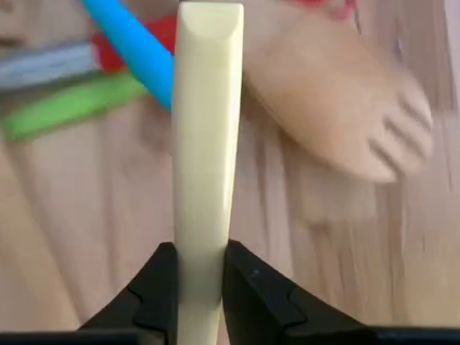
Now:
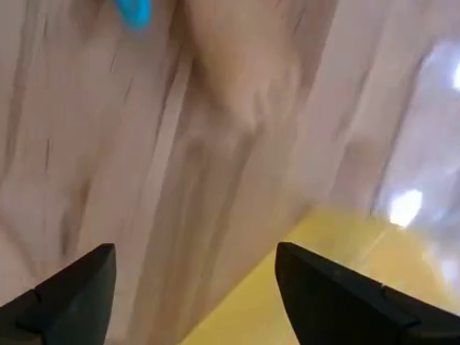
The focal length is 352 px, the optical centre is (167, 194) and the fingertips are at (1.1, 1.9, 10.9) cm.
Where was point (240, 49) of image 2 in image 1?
[326, 99]
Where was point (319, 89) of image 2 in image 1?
out of view
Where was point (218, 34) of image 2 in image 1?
[294, 91]
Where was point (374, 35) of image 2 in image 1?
out of view
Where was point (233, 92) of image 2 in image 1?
[336, 148]
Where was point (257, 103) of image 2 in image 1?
[379, 150]
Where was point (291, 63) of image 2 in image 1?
[404, 86]
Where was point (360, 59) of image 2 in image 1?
out of view
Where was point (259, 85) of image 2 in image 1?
[370, 130]
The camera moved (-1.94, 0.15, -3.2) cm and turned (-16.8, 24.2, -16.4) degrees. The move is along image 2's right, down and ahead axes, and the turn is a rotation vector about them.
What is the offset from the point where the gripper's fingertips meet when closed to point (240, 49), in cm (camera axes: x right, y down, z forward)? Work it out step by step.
Same point in image 1: (326, 99)
Lens distortion: small
With the camera's turn undone = (326, 99) rotated by (16.8, -24.2, 16.4) degrees = (211, 24)
Shift in x = 211 − 240 = -29 px
Pixels from centre = 211 − 167 = 44 px
Depth = (focal length × move right − pixels from centre × move ahead) / shift = (352 × (-1.94) − 44 × (-3.2)) / (-29) = (-682.88 − (-140.8)) / (-29) = -542.08 / (-29) = 18.7 cm
Right of the camera = (x − centre x) × depth / focal length = (240 − 167) × 18.7 / 352 = 3.9 cm
Down from the camera = (y − centre y) × depth / focal length = (49 − 194) × 18.7 / 352 = -7.7 cm
Offset = (right, down, depth) − fingertips = (3.9, -7.7, 18.7) − (1.1, 1.9, 10.9) = (2.8, -9.6, 7.8) cm
Is that point where the fingertips would close? no
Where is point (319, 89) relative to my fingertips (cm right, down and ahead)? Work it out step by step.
Same point in image 1: out of view, so can't triangulate
Depth ≈ 24.9 cm
Right of the camera = (x − centre x) × depth / focal length = (319 − 167) × 24.9 / 352 = 10.8 cm
Down from the camera = (y − centre y) × depth / focal length = (89 − 194) × 24.9 / 352 = -7.4 cm
Offset = (right, down, depth) − fingertips = (10.8, -7.4, 24.9) − (1.1, 1.9, 10.9) = (9.7, -9.3, 14.0) cm
Is that point where the fingertips would close? no
